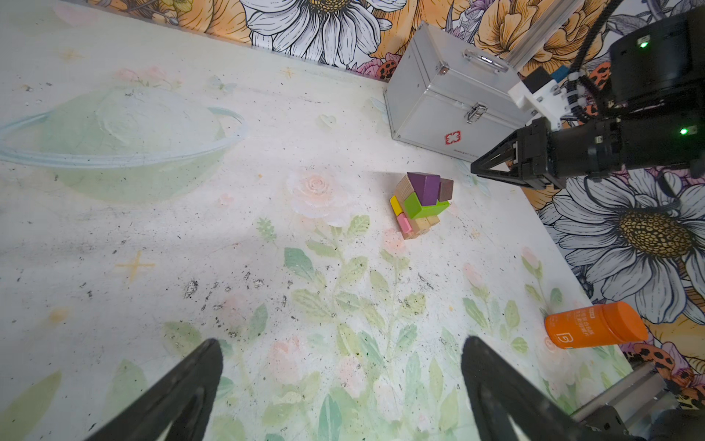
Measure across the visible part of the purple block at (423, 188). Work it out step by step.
Physical size ≈ 4.4 cm
Edges: (423, 173), (423, 205)
Apparent size = 205 − 173 = 32 px
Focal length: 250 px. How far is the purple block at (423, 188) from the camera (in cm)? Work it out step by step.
Depth = focal length × physical size / apparent size = 250 × 4.4 / 32 = 34.4 cm
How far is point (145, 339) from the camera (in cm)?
23.7
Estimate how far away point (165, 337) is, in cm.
24.2
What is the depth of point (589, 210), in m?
0.587
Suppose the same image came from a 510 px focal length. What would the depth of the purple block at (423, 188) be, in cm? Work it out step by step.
Depth = focal length × physical size / apparent size = 510 × 4.4 / 32 = 70.1 cm
